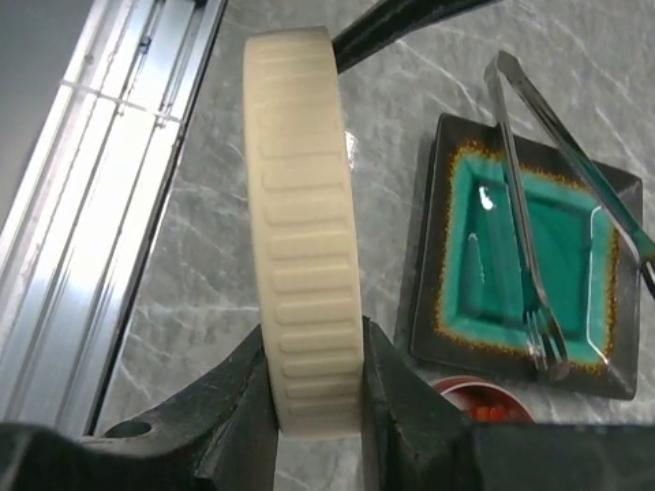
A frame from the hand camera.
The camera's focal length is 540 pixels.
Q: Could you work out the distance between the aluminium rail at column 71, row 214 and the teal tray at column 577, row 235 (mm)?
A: 413 mm
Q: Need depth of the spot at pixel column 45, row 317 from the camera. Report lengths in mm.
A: 355 mm
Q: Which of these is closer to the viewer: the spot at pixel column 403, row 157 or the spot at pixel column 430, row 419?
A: the spot at pixel column 430, row 419
